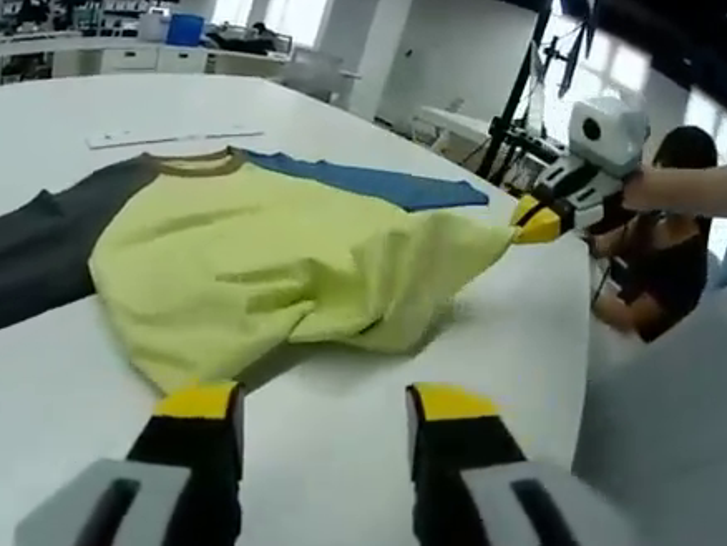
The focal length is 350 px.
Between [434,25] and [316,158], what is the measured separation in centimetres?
510.4

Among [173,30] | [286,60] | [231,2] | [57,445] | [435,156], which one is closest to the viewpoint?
[57,445]

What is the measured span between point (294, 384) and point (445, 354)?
11.8cm

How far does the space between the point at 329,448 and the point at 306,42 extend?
586.9cm

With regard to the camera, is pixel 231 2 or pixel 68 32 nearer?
pixel 68 32

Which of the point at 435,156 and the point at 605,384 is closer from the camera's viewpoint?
the point at 605,384

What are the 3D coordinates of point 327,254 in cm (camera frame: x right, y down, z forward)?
(-3.0, -1.5, 29.0)

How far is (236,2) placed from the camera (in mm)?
4878

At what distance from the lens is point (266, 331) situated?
0.630 feet

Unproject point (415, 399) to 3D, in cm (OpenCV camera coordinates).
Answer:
(1.7, 4.0, 10.4)

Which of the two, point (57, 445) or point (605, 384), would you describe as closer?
point (57, 445)

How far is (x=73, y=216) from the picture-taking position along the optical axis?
0.214 metres

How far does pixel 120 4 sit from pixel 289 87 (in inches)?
176.60

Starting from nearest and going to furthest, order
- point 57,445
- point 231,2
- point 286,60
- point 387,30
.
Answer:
1. point 57,445
2. point 286,60
3. point 387,30
4. point 231,2

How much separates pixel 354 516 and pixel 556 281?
418mm

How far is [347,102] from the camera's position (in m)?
3.816

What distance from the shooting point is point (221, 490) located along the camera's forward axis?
0.070 meters

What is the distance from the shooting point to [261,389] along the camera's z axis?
0.179 m

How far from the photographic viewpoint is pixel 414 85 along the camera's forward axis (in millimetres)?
4618

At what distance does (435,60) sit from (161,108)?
493.8 centimetres

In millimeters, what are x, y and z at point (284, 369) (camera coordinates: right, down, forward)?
(-45, 57, 195)

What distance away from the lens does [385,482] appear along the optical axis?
157mm

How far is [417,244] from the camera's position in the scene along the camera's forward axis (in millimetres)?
232
